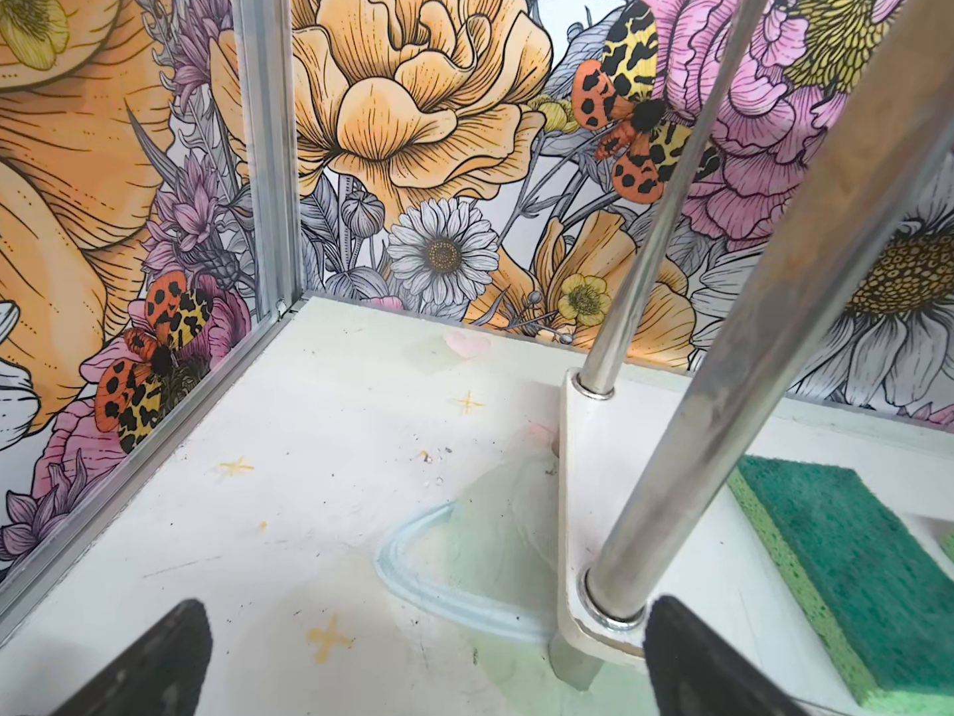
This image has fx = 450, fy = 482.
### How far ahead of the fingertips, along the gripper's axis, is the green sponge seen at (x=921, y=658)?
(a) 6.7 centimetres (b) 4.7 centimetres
(b) 4.7 centimetres

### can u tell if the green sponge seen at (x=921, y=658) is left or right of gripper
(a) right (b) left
(a) right

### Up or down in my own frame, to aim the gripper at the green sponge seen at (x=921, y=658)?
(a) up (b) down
(b) down

